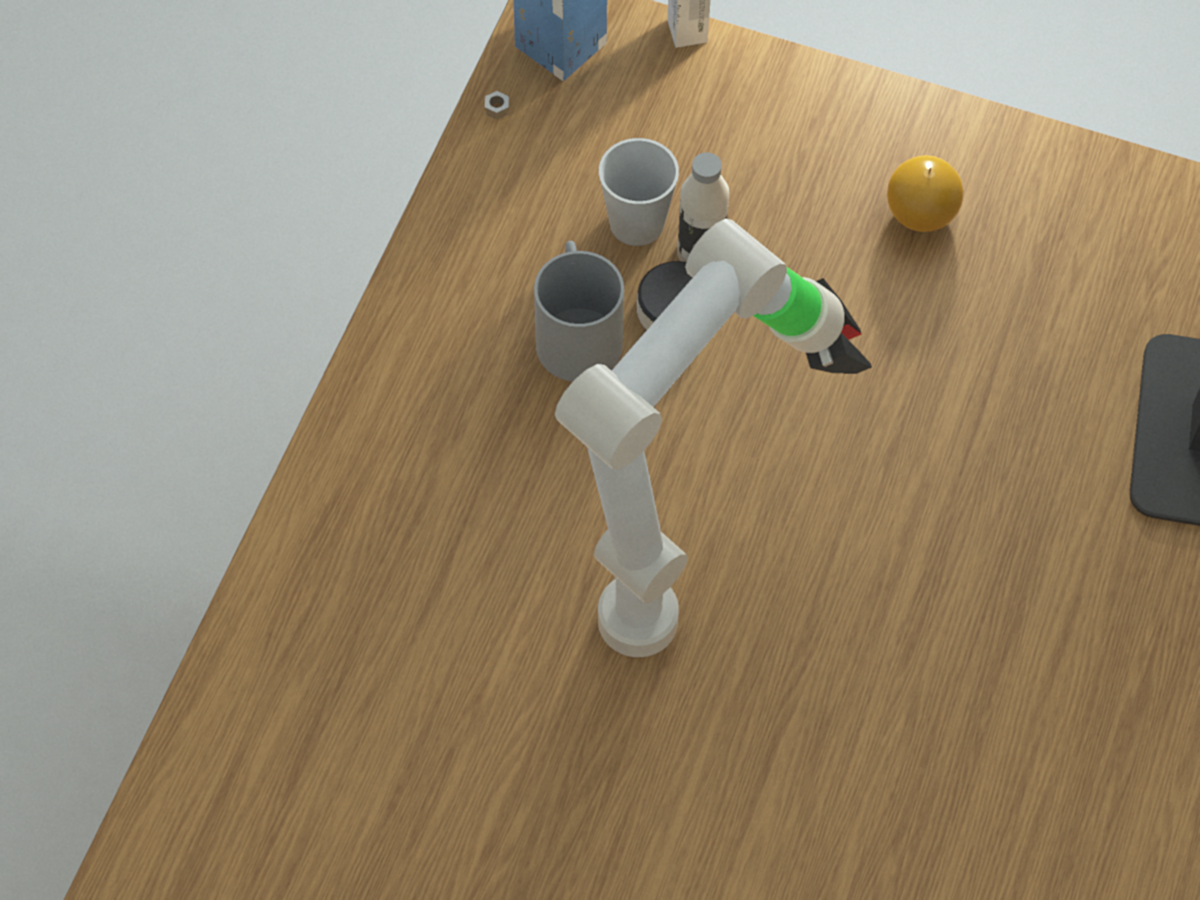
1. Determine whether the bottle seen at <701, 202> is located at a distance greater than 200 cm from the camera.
Yes.
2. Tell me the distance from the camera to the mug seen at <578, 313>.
Looking through the camera, the mug seen at <578, 313> is about 274 cm away.
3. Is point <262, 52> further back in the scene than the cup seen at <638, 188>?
Yes.
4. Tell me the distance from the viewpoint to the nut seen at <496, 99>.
The depth of the nut seen at <496, 99> is 288 cm.
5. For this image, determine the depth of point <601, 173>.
Point <601, 173> sits 272 cm from the camera.
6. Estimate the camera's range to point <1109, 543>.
The range from the camera to point <1109, 543> is 262 cm.
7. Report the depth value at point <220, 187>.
Along the camera's viewing axis, point <220, 187> is 359 cm out.
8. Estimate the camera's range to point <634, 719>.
The depth of point <634, 719> is 252 cm.
